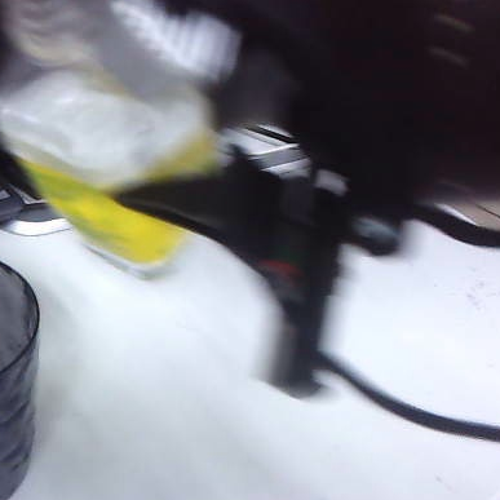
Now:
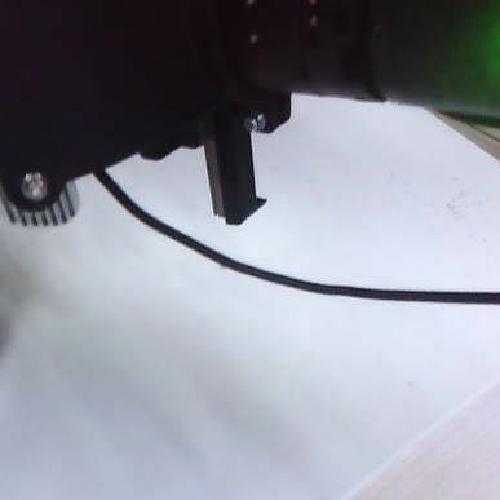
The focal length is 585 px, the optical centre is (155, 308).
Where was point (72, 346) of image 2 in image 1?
[106, 442]
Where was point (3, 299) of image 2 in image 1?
[42, 401]
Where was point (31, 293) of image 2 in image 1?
[67, 389]
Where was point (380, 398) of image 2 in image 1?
[409, 494]
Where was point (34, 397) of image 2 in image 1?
[69, 493]
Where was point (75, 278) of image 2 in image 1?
[108, 373]
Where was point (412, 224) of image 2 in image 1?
[433, 314]
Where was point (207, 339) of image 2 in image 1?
[235, 433]
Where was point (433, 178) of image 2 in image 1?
[451, 269]
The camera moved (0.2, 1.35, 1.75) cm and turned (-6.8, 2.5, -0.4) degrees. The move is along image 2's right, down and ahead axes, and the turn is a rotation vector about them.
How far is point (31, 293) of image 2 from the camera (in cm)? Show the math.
Same point in image 1: (67, 389)
Lens distortion: small
Corrected for the turn = (67, 389) rotated by (6.8, -2.5, 0.4) degrees = (41, 319)
Disparity in y = 319 - 293 = 26 px
Pixels from centre = 319 - 308 = 11 px
Depth = (focal length * move down - pixels from centre * move ahead) / disparity = (585 * 1.35 - 11 * 1.75) / 26 = (789.75 - 19.25) / 26 = 770.5 / 26 = 29.6 cm
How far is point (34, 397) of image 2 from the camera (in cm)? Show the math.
Same point in image 1: (69, 493)
Lens distortion: small
Corrected for the turn = (69, 493) rotated by (6.8, -2.5, 0.4) degrees = (45, 419)
Disparity in y = 419 - 397 = 22 px
Pixels from centre = 419 - 308 = 111 px
Depth = (focal length * move down - pixels from centre * move ahead) / disparity = (585 * 1.35 - 111 * 1.75) / 22 = (789.75 - 194.25) / 22 = 595.5 / 22 = 27.1 cm
